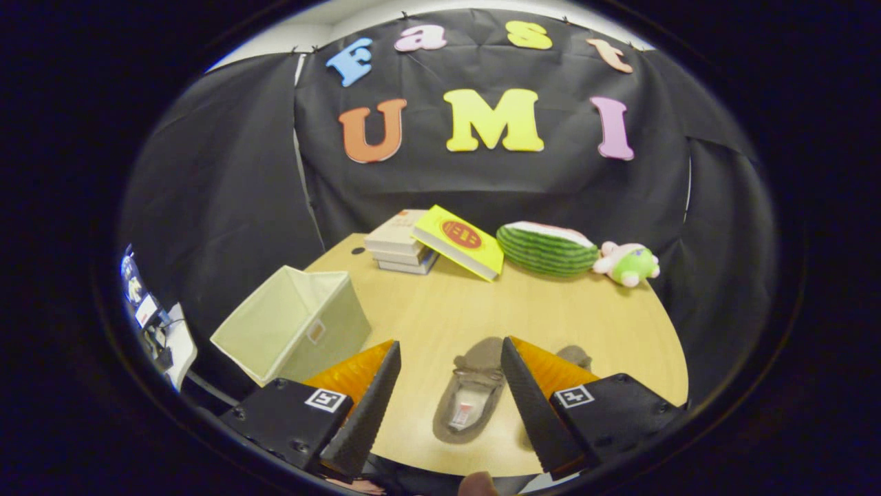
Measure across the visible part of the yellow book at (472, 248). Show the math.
Actual span ~ 27.9 cm
Opposite edges: (420, 218), (502, 266)
Span in the image = sqrt((502 - 420)**2 + (266 - 218)**2) = 95 px
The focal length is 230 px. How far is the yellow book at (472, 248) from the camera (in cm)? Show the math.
Depth = focal length * actual span / span in the image = 230 * 27.9 / 95 = 67.5 cm
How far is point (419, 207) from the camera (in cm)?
91.7
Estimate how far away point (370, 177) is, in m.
0.895
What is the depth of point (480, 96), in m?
0.633
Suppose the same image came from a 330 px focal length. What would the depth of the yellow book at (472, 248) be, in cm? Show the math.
Depth = focal length * actual span / span in the image = 330 * 27.9 / 95 = 96.9 cm
